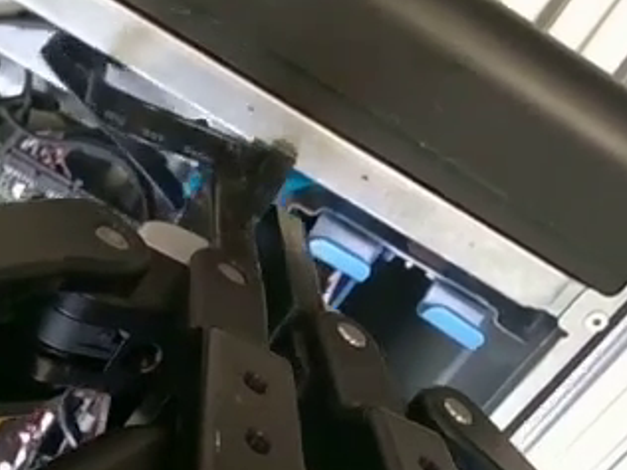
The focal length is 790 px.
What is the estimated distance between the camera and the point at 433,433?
105mm

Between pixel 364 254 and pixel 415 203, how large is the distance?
22 millimetres

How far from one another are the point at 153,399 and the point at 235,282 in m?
0.024

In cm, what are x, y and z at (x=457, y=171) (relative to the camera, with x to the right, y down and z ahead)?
(2.9, -1.3, 16.7)

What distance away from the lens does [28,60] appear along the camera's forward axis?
22.9 centimetres

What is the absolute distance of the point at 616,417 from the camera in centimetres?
38.9

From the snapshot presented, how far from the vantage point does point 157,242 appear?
123 mm

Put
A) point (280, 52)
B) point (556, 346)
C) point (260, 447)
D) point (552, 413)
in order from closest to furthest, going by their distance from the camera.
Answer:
point (260, 447), point (280, 52), point (556, 346), point (552, 413)

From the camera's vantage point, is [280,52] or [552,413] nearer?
[280,52]

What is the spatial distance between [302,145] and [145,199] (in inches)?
7.08

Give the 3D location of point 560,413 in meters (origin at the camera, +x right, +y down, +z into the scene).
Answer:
(0.117, 0.086, 0.390)

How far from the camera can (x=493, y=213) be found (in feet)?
0.559

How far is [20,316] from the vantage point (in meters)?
0.100

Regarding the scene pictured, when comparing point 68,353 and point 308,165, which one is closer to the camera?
point 68,353

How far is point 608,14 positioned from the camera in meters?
0.320

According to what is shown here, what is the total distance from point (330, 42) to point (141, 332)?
0.252 ft

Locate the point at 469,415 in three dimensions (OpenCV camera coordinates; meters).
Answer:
(0.023, 0.027, 0.121)

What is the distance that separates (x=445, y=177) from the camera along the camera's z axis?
167 mm

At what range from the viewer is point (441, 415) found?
4.64 inches

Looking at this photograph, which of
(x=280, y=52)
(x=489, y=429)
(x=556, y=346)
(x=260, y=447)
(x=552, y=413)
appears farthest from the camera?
(x=552, y=413)

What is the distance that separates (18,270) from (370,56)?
9.0 centimetres

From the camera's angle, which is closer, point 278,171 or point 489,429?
point 489,429
